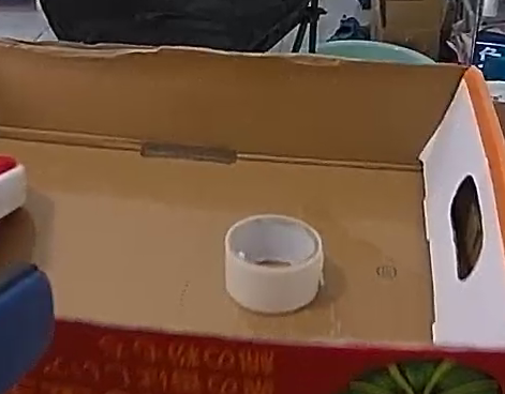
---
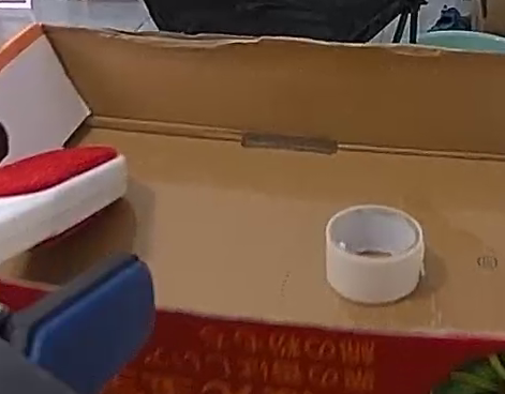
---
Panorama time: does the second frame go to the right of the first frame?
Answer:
no
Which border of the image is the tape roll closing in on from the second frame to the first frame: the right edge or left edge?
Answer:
left edge
